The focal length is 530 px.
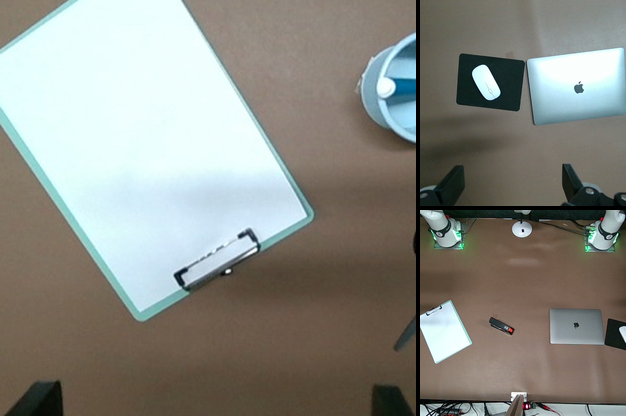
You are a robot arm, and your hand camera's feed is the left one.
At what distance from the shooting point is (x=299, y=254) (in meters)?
0.538

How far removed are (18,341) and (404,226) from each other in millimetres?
435

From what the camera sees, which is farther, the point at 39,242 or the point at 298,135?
the point at 39,242

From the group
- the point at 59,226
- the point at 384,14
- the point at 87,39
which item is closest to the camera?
the point at 384,14

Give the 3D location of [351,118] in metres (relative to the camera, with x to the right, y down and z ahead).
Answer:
(0.141, -0.088, 0.506)

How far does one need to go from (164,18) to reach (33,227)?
255mm

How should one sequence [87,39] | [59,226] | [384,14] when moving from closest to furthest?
[384,14] → [87,39] → [59,226]

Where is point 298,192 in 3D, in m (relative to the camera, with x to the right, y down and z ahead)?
(0.092, -0.016, 0.526)

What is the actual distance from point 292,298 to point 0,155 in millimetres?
337

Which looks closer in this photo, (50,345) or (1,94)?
(1,94)

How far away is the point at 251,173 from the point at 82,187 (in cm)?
17.4

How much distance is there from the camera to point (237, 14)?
503mm

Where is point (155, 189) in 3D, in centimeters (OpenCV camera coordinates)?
(-5.2, -1.9, 54.4)

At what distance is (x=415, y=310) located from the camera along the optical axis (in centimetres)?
53.2

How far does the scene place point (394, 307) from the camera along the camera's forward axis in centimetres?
53.5

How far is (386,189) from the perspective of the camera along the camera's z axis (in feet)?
1.684

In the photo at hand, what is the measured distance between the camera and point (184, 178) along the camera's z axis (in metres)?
0.538

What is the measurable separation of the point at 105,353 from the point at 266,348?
176 mm

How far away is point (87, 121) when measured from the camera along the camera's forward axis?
0.541 metres

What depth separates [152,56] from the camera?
520mm

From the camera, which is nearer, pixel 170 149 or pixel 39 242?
pixel 170 149

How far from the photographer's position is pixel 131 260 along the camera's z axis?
1.846 feet

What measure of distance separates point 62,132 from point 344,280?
325mm
